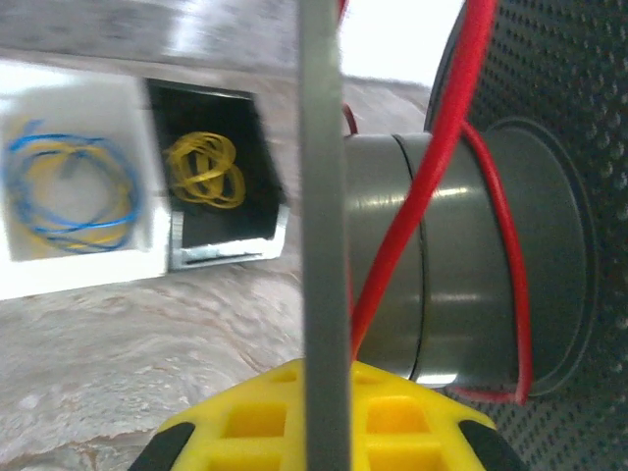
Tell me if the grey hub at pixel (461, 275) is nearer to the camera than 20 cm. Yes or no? Yes
